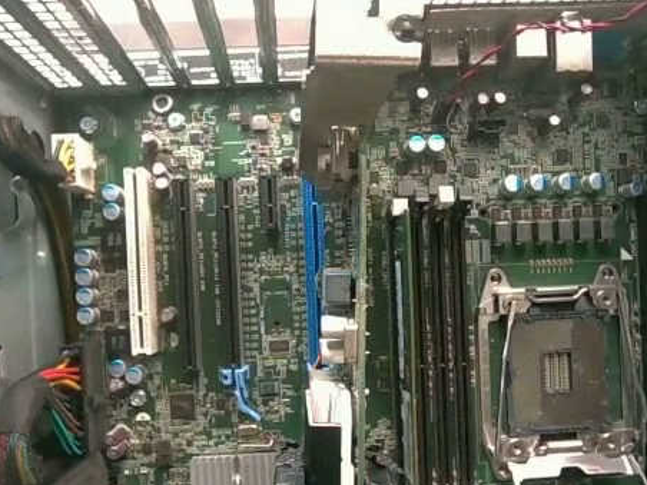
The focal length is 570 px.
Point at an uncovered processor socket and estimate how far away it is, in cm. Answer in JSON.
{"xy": [557, 372], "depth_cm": 27.4}
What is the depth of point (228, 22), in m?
0.20
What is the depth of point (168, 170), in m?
0.27
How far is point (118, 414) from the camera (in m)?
0.27
